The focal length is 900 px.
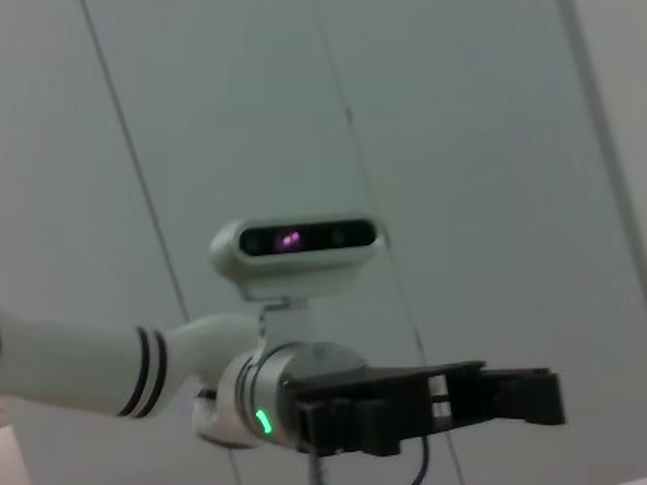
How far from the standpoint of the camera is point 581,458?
1.38m

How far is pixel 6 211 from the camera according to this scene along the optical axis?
55.23 inches

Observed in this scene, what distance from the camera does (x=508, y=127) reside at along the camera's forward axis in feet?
4.30

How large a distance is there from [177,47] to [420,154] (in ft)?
1.29

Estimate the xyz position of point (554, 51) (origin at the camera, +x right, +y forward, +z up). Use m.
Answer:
(0.329, 1.284, 0.272)

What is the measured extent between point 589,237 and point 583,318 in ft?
0.40

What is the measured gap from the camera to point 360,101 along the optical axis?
4.353 ft

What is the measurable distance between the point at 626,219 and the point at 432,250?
0.28m

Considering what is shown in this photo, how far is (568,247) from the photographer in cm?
132.9

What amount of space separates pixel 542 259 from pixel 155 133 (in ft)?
1.99

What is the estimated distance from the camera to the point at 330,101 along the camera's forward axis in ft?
4.37

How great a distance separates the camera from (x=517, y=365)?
1.37 meters

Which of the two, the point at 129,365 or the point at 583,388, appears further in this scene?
the point at 583,388

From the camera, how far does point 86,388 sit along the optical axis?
0.65 metres

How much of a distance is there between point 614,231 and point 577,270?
0.08 meters

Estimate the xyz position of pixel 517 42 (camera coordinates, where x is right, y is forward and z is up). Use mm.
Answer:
(277, 1289, 286)

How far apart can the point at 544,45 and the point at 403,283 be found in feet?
1.32

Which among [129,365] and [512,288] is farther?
[512,288]

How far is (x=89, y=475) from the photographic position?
1.46 meters

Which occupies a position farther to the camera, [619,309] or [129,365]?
[619,309]

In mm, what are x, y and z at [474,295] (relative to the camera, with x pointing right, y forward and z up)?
(224, 1356, -79)
